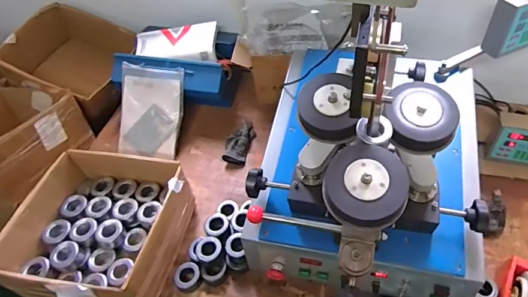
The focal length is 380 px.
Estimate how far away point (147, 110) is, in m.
1.140
